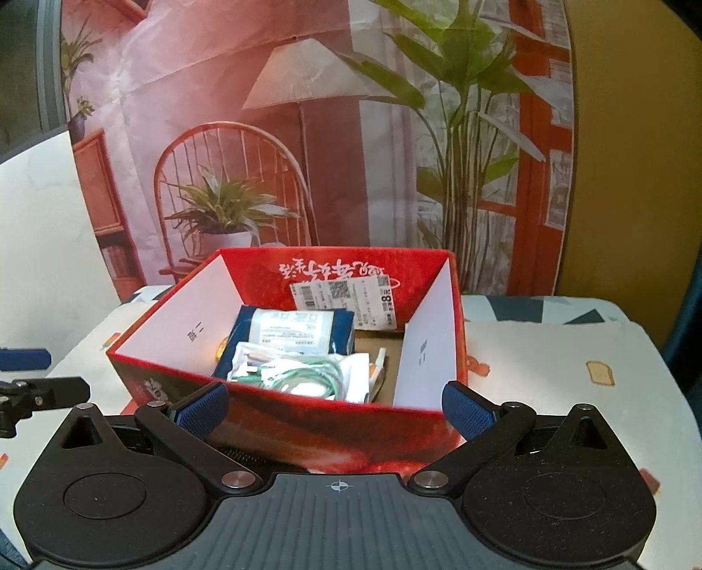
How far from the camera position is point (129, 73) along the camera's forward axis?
0.54 meters

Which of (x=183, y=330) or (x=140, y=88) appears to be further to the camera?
(x=140, y=88)

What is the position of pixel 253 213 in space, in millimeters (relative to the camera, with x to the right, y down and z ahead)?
(-188, -208, 693)

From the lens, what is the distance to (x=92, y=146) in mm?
670

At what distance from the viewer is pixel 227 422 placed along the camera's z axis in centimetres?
24.2

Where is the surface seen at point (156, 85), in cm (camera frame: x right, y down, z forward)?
(-42.6, -52.0, 55.0)

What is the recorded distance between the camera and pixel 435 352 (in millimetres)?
274

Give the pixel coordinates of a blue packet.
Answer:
[294,333]

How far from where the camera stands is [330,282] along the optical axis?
1.375 feet

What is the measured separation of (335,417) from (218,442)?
0.446 feet

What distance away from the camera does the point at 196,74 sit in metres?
0.52

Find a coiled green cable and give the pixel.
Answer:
(303, 373)

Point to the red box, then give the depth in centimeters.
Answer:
[306,421], 21.1 centimeters

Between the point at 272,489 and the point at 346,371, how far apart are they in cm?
27.7

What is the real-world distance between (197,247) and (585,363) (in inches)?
33.79

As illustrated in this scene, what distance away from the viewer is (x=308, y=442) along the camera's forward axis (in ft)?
0.74

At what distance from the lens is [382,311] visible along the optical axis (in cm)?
42.3

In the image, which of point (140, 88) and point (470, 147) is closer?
point (470, 147)

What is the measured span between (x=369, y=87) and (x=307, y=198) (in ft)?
0.86

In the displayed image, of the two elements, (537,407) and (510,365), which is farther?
(510,365)
